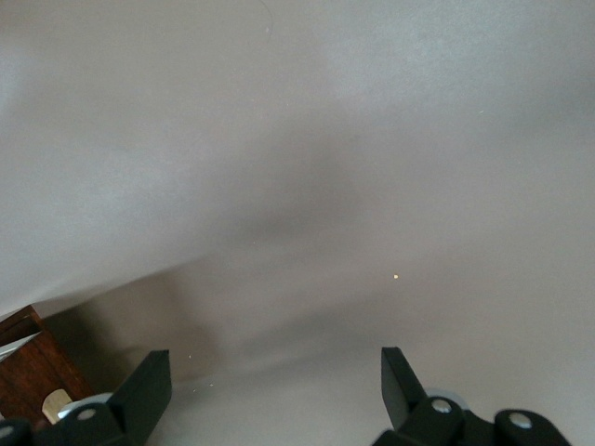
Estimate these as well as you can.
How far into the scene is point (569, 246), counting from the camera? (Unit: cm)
approx. 37.2 cm
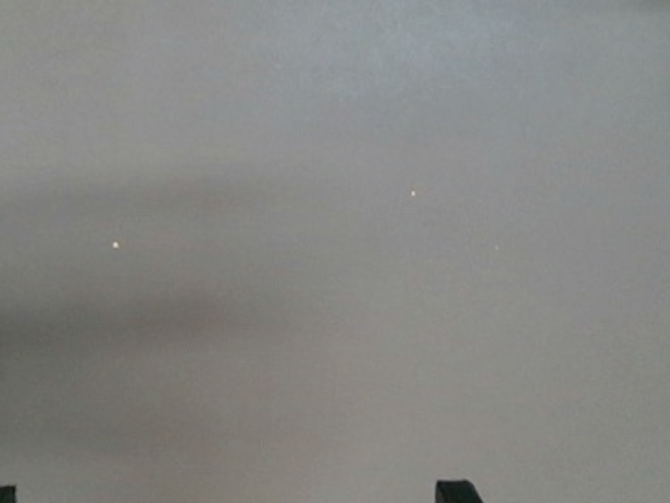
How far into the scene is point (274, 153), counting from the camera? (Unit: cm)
approx. 56.1 cm
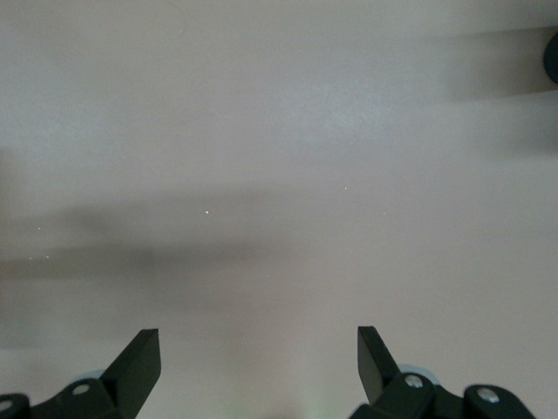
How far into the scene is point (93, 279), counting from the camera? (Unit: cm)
approx. 62.5 cm
